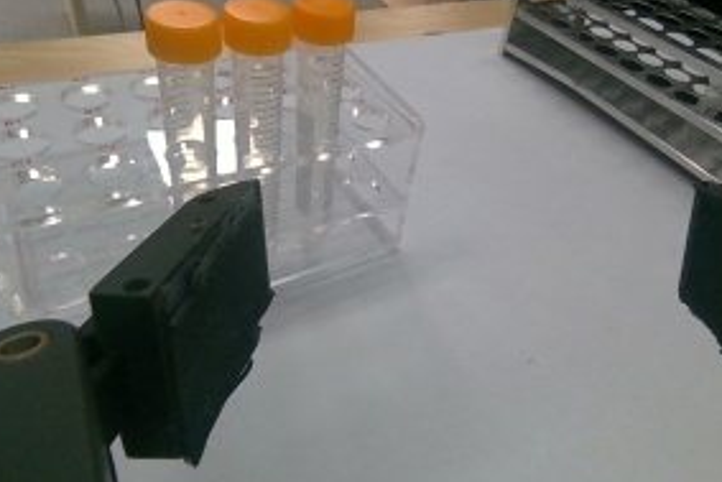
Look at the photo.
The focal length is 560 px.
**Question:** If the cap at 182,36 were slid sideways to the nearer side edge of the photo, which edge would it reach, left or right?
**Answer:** left

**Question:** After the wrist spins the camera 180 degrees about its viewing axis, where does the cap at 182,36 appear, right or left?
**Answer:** right

